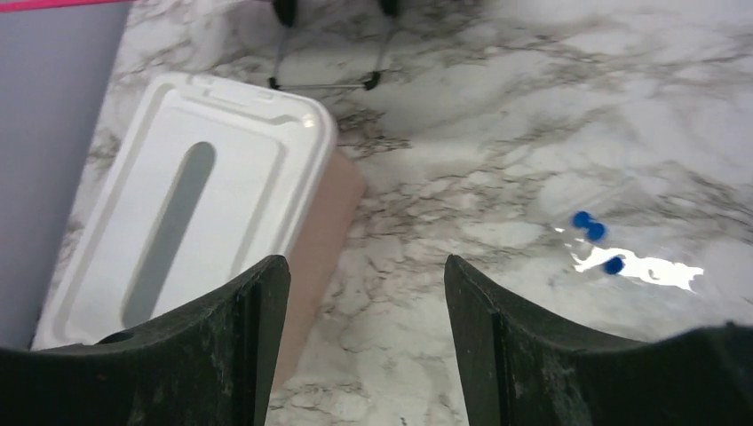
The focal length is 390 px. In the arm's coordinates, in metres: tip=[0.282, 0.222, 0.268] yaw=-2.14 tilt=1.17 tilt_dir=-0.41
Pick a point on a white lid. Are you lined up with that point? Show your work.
White lid: at (228, 142)
Where the gripper would land if lowered straight down: (466, 298)
Gap right in the image: about -0.162 m
Gap up in the image: about 0.122 m
Image right, in the arm's axes = (cos(yaw), sin(yaw)) = (cos(-2.14), sin(-2.14)) = (-0.539, -0.842)
Image up, in the arm's axes = (-sin(yaw), cos(yaw)) = (0.842, -0.539)
Move = gap right * image right + gap up * image up = -0.162 * (-0.539, -0.842) + 0.122 * (0.842, -0.539) = (0.190, 0.071) m
Target = tip + move = (0.282, 0.222) + (0.190, 0.071) = (0.472, 0.293) m
Length of the move = sqrt(0.190^2 + 0.071^2) = 0.203 m
Lined up (within 0.02 m)? 0.203 >= 0.02, so no
